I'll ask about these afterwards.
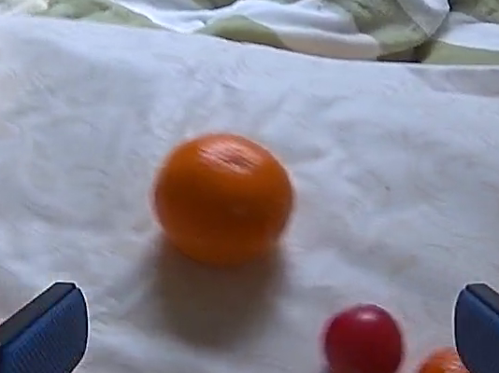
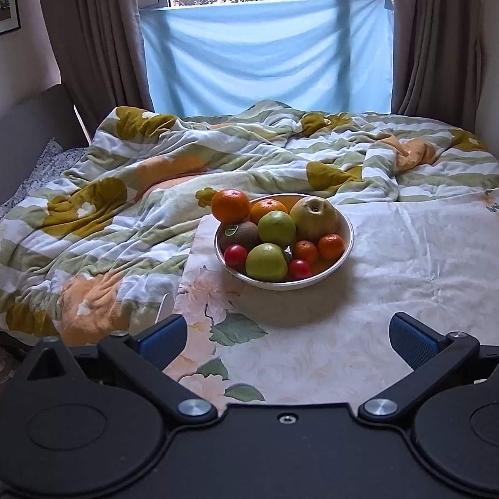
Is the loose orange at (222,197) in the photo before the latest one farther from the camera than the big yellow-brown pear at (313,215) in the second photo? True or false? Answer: false
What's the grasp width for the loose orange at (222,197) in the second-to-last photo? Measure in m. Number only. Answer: 0.057
